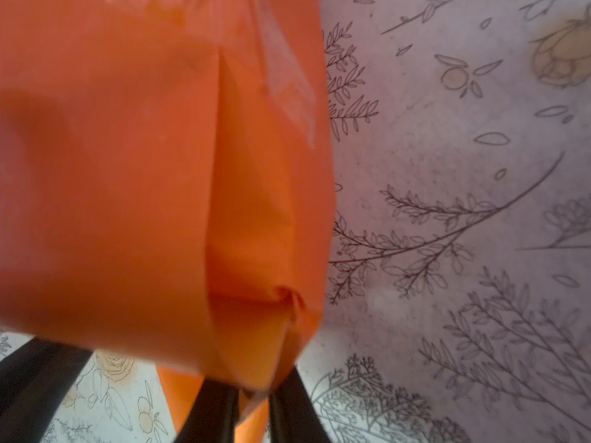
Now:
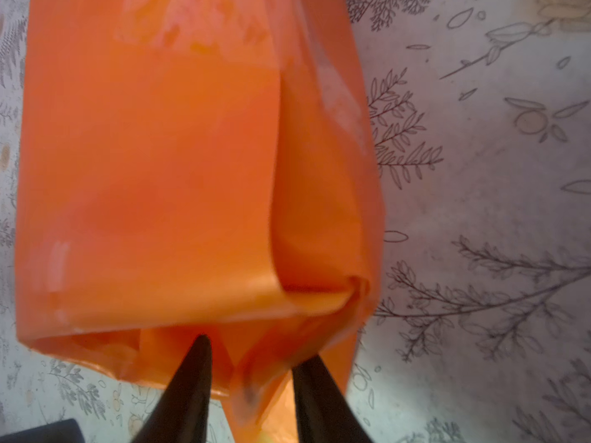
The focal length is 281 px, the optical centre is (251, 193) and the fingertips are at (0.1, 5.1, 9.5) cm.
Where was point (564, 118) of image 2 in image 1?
[481, 75]
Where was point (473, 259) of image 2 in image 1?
[397, 206]
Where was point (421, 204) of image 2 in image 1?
[355, 156]
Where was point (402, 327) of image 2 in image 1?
[331, 272]
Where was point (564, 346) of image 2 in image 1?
[464, 281]
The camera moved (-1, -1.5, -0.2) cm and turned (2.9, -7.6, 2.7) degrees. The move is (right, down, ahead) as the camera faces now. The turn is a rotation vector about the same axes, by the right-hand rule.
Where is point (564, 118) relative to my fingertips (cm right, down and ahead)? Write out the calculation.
Same point in image 1: (481, 75)
Lens distortion: small
Without the rotation = (481, 75) rotated by (-2.9, 7.6, -2.7) degrees = (538, 65)
Disparity in y = 65 - 118 = -53 px
Pixels from centre = 65 - 193 = -128 px
Depth = (focal length * move down - pixels from centre * move ahead) / disparity = (281 * (-1.5) - (-128) * (-0.2)) / (-53) = (-421.5 - 25.6) / (-53) = -447.1 / (-53) = 8.4 cm
Right of the camera ~ 9.4 cm
Down from the camera ~ -2.1 cm
From the fingertips = (right, down, depth) - fingertips = (9.4, -2.1, 8.4) - (0.1, 5.1, 9.5) = (9.3, -7.2, -1.1) cm
Between the fingers? no
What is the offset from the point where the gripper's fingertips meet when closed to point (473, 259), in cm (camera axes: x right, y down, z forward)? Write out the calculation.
Same point in image 1: (397, 206)
Lens distortion: small
Without the rotation = (397, 206) rotated by (-2.9, 7.6, -2.7) degrees = (450, 214)
Disparity in y = 214 - 259 = -45 px
Pixels from centre = 214 - 193 = 21 px
Depth = (focal length * move down - pixels from centre * move ahead) / disparity = (281 * (-1.5) - 21 * (-0.2)) / (-45) = (-421.5 - (-4.2)) / (-45) = -417.3 / (-45) = 9.3 cm
Right of the camera ~ 7.4 cm
Down from the camera ~ 2.0 cm
From the fingertips = (right, down, depth) - fingertips = (7.4, 2.0, 9.3) - (0.1, 5.1, 9.5) = (7.3, -3.1, -0.2) cm
Between the fingers? no
